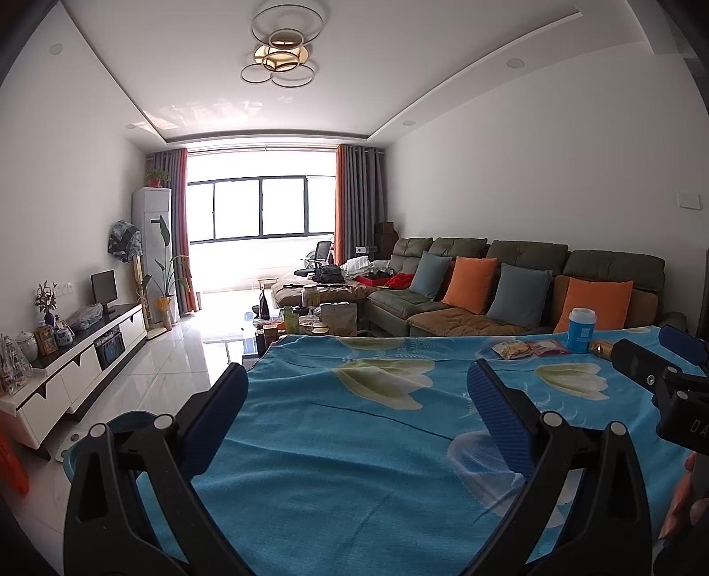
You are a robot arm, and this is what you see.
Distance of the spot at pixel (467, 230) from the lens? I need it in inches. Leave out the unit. 89.9
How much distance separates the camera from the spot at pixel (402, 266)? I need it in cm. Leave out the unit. 280.7
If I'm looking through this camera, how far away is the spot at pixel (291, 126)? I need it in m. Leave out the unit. 2.850
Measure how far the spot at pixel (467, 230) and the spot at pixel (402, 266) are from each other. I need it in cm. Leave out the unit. 80.1
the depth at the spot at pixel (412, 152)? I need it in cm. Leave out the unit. 302.1
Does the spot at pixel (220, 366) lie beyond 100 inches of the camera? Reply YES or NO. NO
